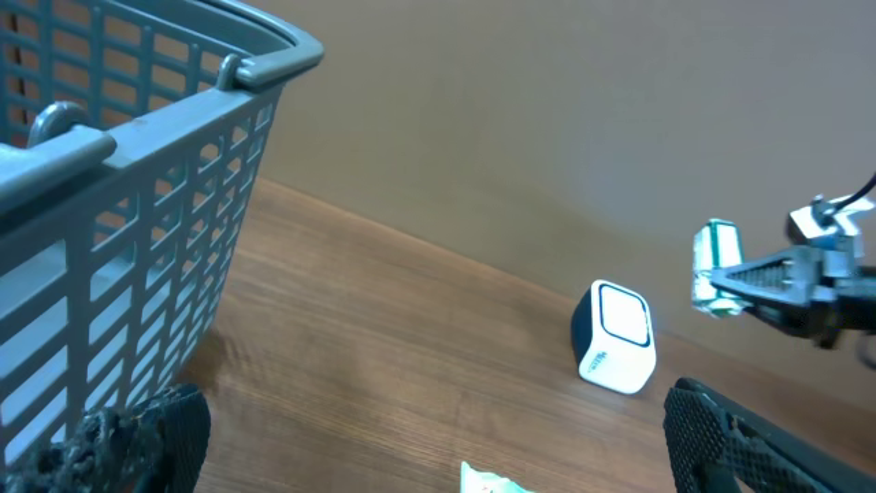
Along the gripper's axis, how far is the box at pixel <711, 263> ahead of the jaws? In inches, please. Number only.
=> 12.7
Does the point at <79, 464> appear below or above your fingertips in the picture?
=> below
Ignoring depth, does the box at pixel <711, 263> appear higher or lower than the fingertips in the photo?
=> higher
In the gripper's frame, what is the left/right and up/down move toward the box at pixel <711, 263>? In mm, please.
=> right by 274 / down by 138
